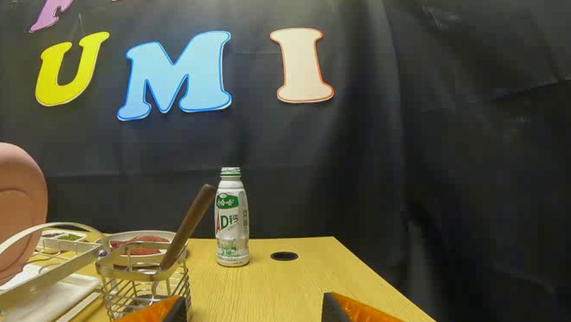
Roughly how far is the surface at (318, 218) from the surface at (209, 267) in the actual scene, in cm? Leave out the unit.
35.3

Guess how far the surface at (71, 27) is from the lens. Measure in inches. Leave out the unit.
28.7

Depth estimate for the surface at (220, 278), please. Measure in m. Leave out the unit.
0.399

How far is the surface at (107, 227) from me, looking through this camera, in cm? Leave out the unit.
66.1

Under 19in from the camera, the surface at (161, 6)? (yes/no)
no

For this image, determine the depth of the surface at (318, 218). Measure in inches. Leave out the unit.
28.5

